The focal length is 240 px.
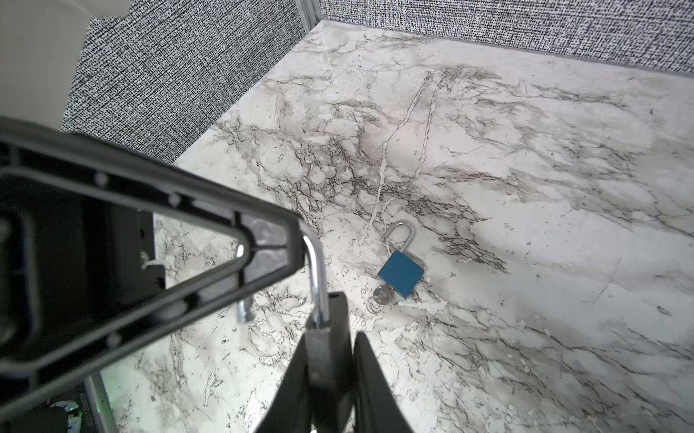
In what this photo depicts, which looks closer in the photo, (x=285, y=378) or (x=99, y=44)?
(x=285, y=378)

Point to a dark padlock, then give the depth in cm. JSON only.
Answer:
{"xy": [324, 359], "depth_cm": 7.2}

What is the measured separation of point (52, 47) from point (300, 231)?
102mm

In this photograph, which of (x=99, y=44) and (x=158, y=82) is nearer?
(x=99, y=44)

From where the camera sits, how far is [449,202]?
0.967 feet

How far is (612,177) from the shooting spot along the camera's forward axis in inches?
10.22

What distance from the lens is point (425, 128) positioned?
1.170ft

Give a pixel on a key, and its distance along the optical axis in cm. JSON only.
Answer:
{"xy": [382, 296], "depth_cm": 25.8}

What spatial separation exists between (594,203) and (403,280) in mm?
213

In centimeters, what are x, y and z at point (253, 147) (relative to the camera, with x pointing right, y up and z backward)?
(-15.1, 10.2, -43.8)

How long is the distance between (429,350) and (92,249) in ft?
0.836

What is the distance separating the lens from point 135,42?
16.79 inches

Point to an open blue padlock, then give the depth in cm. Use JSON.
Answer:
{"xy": [400, 275], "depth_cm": 25.8}

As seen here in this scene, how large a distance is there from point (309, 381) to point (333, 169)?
12.29 inches

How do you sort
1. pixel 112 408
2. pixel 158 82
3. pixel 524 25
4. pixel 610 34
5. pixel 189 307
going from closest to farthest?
pixel 189 307
pixel 112 408
pixel 610 34
pixel 524 25
pixel 158 82

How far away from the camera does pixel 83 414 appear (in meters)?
0.279

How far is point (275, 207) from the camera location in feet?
0.222

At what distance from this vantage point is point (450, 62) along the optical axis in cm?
40.6

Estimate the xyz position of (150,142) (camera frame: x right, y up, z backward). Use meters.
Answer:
(-0.383, 0.126, -0.499)

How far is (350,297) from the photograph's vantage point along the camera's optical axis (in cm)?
27.4
